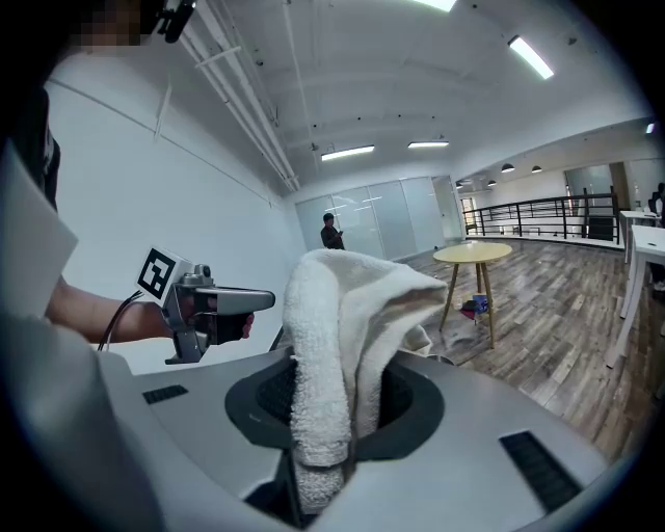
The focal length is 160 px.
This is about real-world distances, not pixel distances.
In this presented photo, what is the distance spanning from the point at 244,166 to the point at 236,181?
50.4 cm

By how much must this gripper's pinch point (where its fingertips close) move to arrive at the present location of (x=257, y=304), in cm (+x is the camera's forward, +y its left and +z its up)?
(9.3, 9.9, 0.3)

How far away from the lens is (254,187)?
7.259ft

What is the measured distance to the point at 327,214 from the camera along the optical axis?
116.56 inches

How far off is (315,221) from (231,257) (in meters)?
3.10

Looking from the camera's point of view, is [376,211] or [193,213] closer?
[193,213]

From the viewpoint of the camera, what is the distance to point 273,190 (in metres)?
3.23

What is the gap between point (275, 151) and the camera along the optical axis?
2.29 metres

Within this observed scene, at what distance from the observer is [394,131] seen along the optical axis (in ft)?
10.22

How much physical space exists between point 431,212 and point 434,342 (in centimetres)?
452.6

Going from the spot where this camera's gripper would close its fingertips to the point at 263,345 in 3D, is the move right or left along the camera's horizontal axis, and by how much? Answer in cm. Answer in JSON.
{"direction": "left", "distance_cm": 75.1}

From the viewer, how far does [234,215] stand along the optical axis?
1.57 m

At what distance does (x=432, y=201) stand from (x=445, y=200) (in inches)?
31.46

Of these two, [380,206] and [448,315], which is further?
[380,206]

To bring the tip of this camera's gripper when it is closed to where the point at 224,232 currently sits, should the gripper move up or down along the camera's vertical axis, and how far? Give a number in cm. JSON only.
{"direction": "up", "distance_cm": 41.1}

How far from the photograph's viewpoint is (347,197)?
4.13 m

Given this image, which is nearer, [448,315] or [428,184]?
[448,315]

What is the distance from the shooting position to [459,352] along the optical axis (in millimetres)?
908

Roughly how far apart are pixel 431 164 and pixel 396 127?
1888 millimetres

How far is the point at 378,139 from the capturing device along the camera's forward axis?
338.7cm

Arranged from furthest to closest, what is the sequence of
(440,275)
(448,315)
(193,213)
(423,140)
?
1. (423,140)
2. (440,275)
3. (448,315)
4. (193,213)

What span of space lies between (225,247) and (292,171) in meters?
2.55

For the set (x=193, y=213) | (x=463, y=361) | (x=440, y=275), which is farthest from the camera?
(x=440, y=275)

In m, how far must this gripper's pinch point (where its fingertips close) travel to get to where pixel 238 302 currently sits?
0.14

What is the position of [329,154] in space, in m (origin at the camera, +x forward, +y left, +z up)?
(2.823, 0.090, 2.351)

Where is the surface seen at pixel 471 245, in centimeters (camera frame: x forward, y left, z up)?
(108.6, -117.1, 19.2)

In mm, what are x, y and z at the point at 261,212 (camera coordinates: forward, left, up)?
(2350, 1191, 910)
